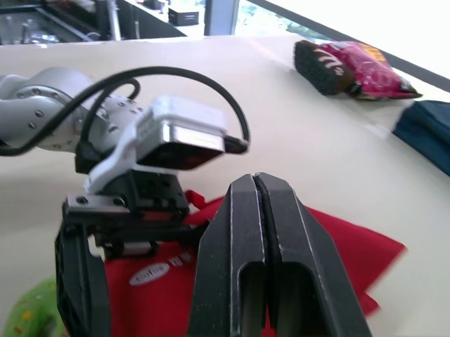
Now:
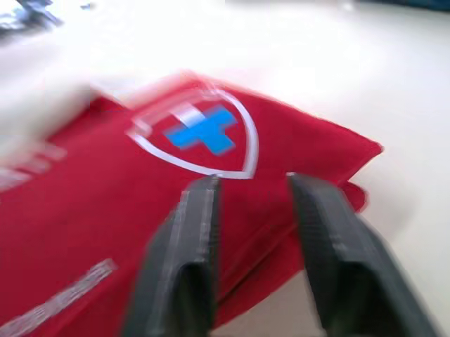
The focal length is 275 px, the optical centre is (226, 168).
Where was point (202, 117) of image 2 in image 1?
hidden
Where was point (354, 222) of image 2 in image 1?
on the gripper
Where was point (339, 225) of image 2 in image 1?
on the gripper
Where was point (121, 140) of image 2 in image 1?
hidden
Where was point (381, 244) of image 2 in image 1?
on the gripper
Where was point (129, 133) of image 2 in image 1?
hidden
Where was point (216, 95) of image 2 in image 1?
hidden
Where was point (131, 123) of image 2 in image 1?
hidden
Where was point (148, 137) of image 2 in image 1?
hidden
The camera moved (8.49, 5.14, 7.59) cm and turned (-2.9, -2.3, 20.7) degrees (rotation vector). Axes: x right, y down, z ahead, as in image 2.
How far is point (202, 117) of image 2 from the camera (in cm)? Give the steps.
In image 1: hidden, so can't triangulate
Depth by eye ≈ 14.4 cm
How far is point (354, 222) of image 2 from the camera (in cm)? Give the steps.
In image 1: it moves with the camera, so can't triangulate
Depth by eye ≈ 6.5 cm
